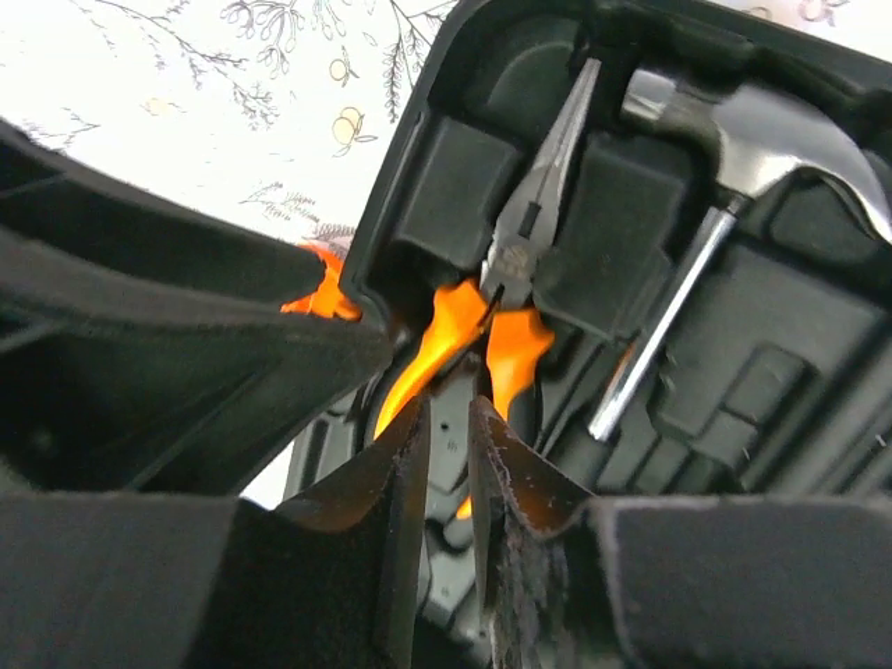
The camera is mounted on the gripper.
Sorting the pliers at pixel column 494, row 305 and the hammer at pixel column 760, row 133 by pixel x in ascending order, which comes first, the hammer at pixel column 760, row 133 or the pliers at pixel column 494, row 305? the pliers
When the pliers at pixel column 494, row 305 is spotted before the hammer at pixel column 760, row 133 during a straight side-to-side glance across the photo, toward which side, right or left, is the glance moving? right
